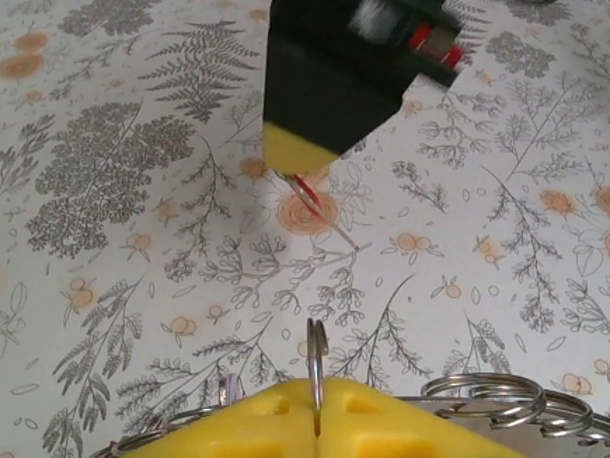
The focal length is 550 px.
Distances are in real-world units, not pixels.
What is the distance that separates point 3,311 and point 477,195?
295mm

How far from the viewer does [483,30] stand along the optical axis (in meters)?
0.501

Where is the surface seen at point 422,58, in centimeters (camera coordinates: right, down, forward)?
(4.0, -5.9, 18.5)

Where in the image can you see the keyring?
[316, 359]

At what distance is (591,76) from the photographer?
44.9cm

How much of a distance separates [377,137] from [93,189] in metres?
0.203

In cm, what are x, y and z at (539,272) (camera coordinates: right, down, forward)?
(13.6, 2.5, 31.7)

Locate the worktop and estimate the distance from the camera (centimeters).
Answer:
(63,149), 39.5 centimeters

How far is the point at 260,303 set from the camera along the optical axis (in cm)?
30.6

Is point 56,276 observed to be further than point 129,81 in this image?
No

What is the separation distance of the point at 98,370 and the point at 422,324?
170mm

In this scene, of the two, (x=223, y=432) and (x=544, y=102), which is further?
(x=544, y=102)

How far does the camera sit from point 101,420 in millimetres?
263

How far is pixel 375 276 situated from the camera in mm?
317

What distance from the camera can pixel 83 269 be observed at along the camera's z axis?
0.323 meters

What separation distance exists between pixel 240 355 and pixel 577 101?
33.0cm

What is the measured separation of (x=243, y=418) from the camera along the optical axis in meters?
0.077

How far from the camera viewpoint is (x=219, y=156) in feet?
1.275

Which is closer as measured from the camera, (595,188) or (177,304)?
(177,304)
